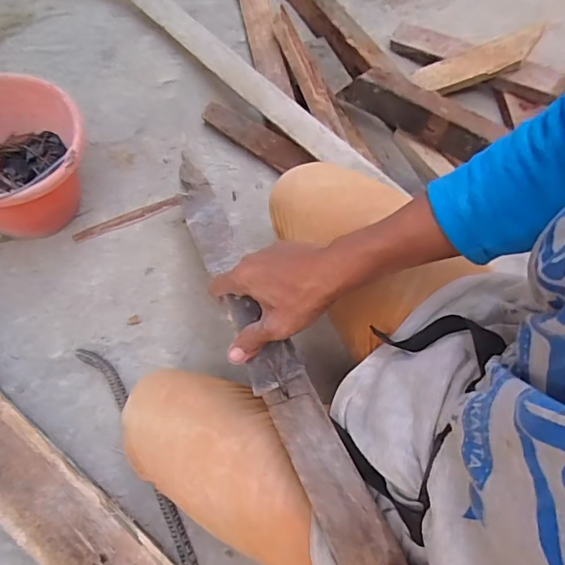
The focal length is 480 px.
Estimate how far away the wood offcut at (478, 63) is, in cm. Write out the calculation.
Opposite edges: (414, 83), (545, 28)
Actual span ~ 26.2 cm
Span in the image = sqrt((545 - 414)**2 + (83 - 28)**2) = 142 px
Distance = focal length * actual span / span in the image = 480 * 26.2 / 142 = 88.6 cm
